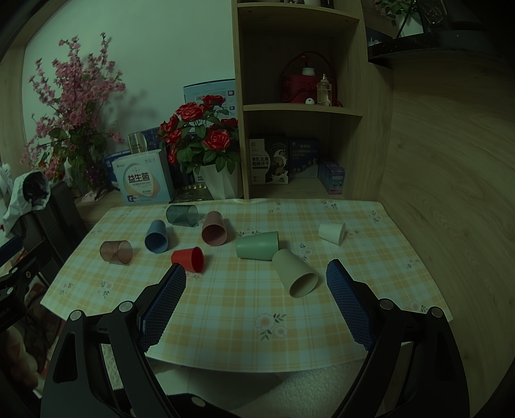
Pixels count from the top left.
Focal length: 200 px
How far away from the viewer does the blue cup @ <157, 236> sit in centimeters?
The blue cup @ <157, 236> sits about 56.3 cm away.
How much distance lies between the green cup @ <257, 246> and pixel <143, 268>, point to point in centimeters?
Around 33.0 cm.
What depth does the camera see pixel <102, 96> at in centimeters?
It's 67.9 cm away.
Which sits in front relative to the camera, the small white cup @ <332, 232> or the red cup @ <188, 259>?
The red cup, by the look of it.
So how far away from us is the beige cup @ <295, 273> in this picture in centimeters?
Close to 38.3 cm.
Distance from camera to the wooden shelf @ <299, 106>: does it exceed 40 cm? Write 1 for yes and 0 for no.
1
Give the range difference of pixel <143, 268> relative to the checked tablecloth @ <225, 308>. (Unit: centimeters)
by 9.6 cm
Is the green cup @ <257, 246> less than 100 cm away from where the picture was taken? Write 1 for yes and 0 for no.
1
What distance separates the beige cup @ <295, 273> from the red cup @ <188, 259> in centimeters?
Just about 24.6 cm.
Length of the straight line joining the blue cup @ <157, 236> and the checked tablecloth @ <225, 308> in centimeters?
Around 32.3 cm, point to point.
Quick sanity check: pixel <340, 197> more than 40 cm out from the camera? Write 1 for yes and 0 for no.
1
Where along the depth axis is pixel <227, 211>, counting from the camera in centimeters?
Roughly 70.9 cm from the viewpoint.
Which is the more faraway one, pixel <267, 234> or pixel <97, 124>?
Probably pixel <97, 124>.
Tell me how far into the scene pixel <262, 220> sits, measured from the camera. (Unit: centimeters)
Around 65.6 cm.
